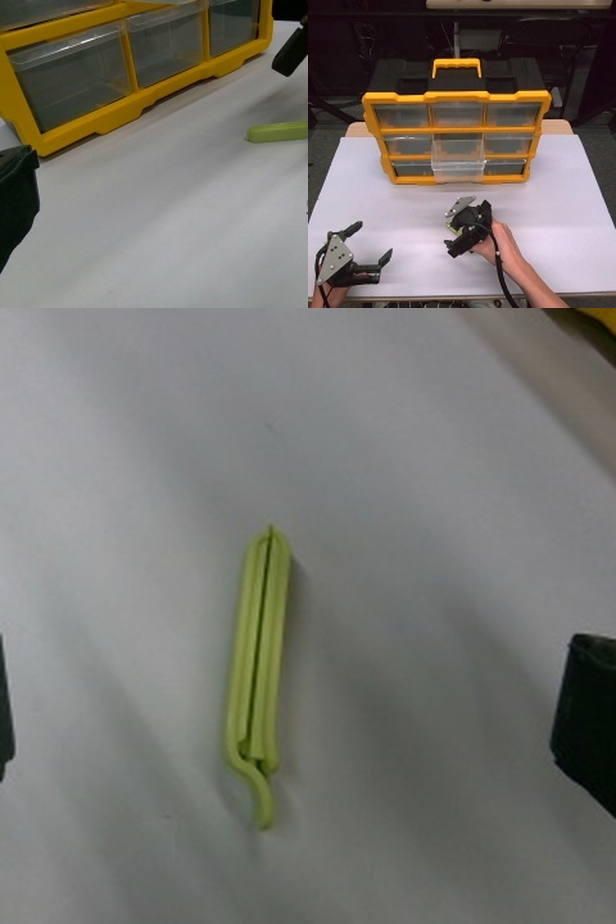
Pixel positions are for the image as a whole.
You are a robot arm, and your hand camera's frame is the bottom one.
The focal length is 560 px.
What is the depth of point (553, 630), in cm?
14.6
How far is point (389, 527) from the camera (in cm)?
15.0
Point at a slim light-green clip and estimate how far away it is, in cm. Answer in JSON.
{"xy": [263, 665], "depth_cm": 12.1}
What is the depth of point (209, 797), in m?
0.124
